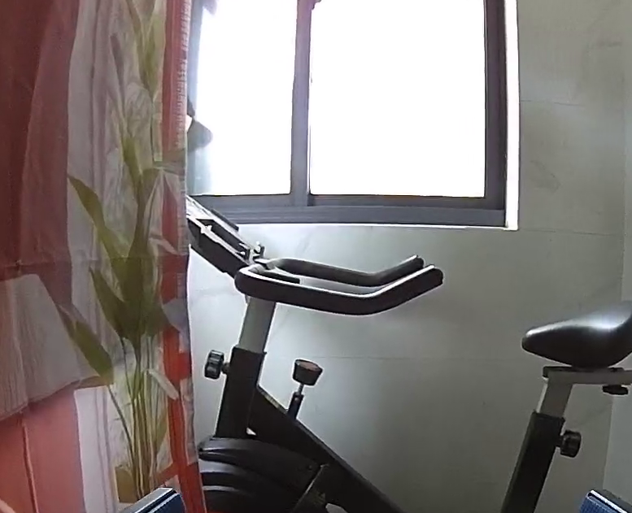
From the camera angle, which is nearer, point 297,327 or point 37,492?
point 37,492

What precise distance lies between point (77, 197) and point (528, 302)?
1032 mm

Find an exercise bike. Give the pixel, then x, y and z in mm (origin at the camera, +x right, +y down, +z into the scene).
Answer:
(337,481), at (35, 421, 1086)

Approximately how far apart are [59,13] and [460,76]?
44.94 inches

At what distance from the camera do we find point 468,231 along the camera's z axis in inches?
52.69

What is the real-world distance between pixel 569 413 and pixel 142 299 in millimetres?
1031

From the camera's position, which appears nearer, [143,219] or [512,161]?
[143,219]

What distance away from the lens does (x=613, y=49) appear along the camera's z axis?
4.173ft

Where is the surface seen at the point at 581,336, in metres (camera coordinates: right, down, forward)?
(0.467, 0.132, 0.992)

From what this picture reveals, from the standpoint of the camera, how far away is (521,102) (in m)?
1.320

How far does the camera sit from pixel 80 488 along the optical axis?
59.9 centimetres

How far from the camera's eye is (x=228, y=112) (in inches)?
62.10

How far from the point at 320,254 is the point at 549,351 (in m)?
0.563

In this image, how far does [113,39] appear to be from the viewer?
2.229 ft

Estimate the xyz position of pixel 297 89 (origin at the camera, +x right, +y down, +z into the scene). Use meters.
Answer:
(-0.053, -0.423, 1.500)

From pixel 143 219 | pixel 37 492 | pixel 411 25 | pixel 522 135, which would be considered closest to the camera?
pixel 37 492

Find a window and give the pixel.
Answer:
[399,7]

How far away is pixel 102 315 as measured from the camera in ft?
2.236

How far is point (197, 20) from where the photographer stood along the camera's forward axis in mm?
1595
